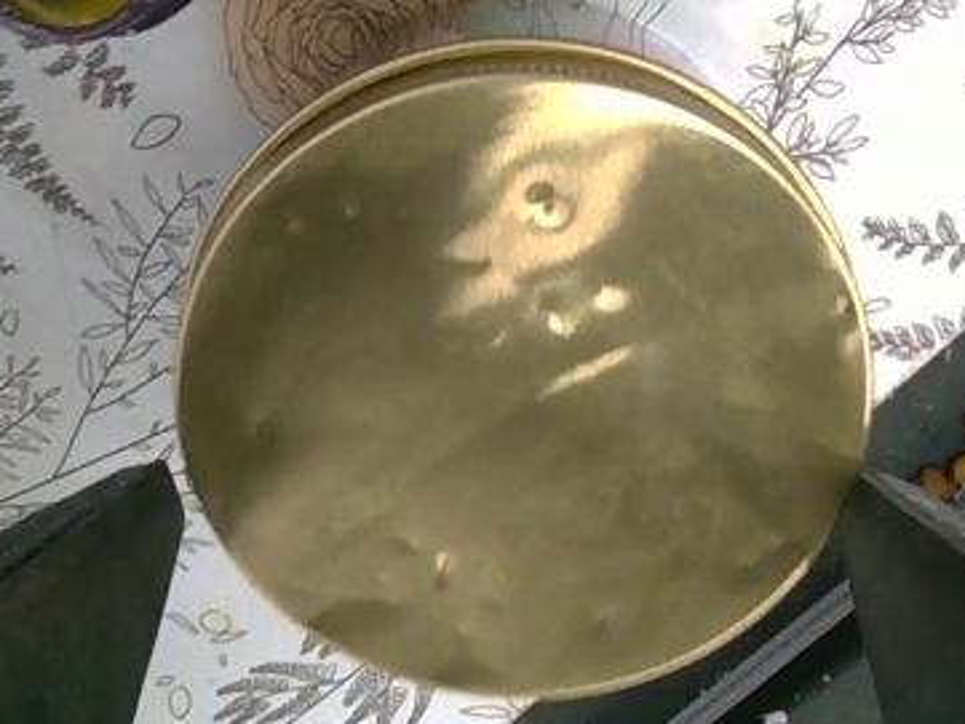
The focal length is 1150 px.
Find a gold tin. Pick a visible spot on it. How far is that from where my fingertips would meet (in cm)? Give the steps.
Where the fingertips would meet: at (502, 499), depth ~ 14.9 cm
Gold tin: at (525, 396), depth ~ 13.2 cm
Ahead = object depth - fingertip depth = 13.2 - 14.9 = -1.7 cm
Right of the fingertips ~ 0.3 cm
Down from the fingertips ~ -1.4 cm
Straight-line distance = sqrt(ahead**2 + right**2 + down**2) = sqrt((-1.7)**2 + 0.3**2 + (-1.4)**2) = 2.2 cm
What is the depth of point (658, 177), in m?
0.12
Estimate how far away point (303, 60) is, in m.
0.18
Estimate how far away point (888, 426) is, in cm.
23.1
